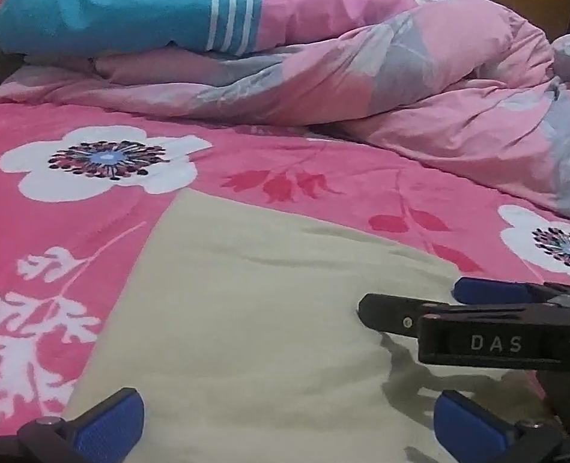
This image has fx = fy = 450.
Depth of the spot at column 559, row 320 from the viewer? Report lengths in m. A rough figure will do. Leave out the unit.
0.15
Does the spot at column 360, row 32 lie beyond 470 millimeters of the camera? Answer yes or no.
Yes.
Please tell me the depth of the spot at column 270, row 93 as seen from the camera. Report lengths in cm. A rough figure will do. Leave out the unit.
64
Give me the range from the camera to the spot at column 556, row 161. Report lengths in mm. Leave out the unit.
644
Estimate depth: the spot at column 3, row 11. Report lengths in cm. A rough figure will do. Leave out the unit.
57
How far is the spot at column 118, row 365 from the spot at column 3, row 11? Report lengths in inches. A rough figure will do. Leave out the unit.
28
